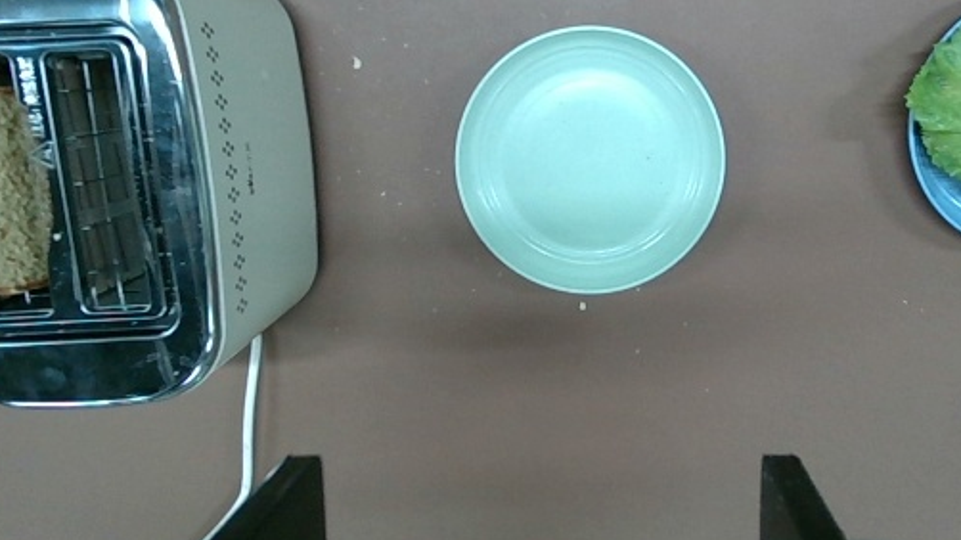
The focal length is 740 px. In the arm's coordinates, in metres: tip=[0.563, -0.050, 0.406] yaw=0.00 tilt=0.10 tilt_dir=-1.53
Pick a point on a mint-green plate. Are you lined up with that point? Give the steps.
Mint-green plate: at (592, 152)
Where the gripper would land: (576, 170)
Gap right in the image ≈ 0.012 m
Gap up in the image ≈ 0.014 m
Image right, in the arm's axes = (cos(yaw), sin(yaw)) = (cos(0.00), sin(0.00)) = (1.000, 0.000)
Image up, in the arm's axes = (-sin(yaw), cos(yaw)) = (0.000, 1.000)
Move = gap right * image right + gap up * image up = 0.012 * (1.000, 0.000) + 0.014 * (0.000, 1.000) = (0.012, 0.014) m
New position = tip + move = (0.563, -0.050) + (0.012, 0.014) = (0.575, -0.036) m
Distance to move = sqrt(0.012^2 + 0.014^2) = 0.018 m
Lined up (within 0.02 m)? 0.018 < 0.02, so yes
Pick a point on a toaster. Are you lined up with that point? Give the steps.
Toaster: at (154, 67)
Where the gripper would land: (576, 170)
Gap right in the image ≈ -0.211 m
Gap up in the image ≈ 0.087 m
Image right, in the arm's axes = (cos(yaw), sin(yaw)) = (cos(0.00), sin(0.00)) = (1.000, 0.000)
Image up, in the arm's axes = (-sin(yaw), cos(yaw)) = (0.000, 1.000)
Move = gap right * image right + gap up * image up = -0.211 * (1.000, 0.000) + 0.087 * (0.000, 1.000) = (-0.211, 0.087) m
New position = tip + move = (0.563, -0.050) + (-0.211, 0.087) = (0.352, 0.037) m
Distance to move = sqrt((-0.211)^2 + 0.087^2) = 0.228 m
Lined up (within 0.02 m)? 0.228 >= 0.02, so no
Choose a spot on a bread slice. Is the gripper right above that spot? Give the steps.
Bread slice: at (14, 215)
Where the gripper would land: (576, 170)
Gap right in the image ≈ -0.293 m
Gap up in the image ≈ 0.012 m, ignoring height (the point only appears below the landing spot because of the viewpoint)
Image right, in the arm's axes = (cos(yaw), sin(yaw)) = (cos(0.00), sin(0.00)) = (1.000, 0.000)
Image up, in the arm's axes = (-sin(yaw), cos(yaw)) = (0.000, 1.000)
Move = gap right * image right + gap up * image up = -0.293 * (1.000, 0.000) + 0.012 * (0.000, 1.000) = (-0.293, 0.012) m
New position = tip + move = (0.563, -0.050) + (-0.293, 0.012) = (0.270, -0.038) m
Distance to move = sqrt((-0.293)^2 + 0.012^2) = 0.293 m
Lined up (within 0.02 m)? 0.293 >= 0.02, so no
